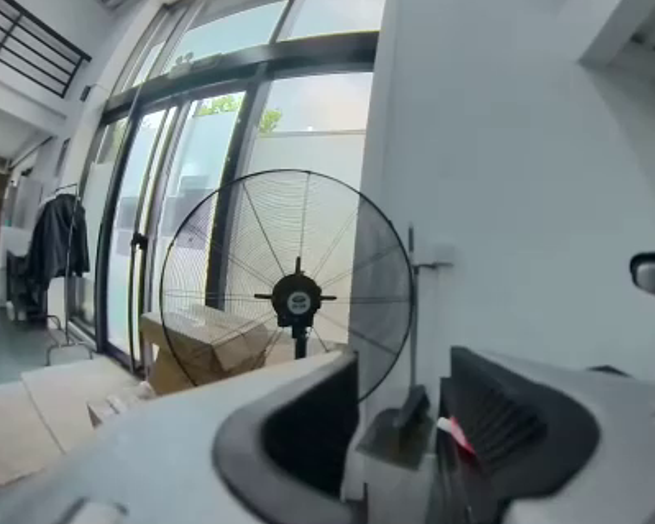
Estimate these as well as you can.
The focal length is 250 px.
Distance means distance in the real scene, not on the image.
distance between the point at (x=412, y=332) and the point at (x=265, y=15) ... 2.76 m
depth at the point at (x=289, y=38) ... 1.51 m
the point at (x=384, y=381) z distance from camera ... 0.95 m
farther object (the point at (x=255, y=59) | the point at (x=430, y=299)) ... The point at (x=255, y=59)
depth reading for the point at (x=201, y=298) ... 1.60 m
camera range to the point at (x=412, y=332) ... 0.92 m
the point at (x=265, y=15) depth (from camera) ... 1.65 m
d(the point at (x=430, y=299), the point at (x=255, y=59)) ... 1.99 m
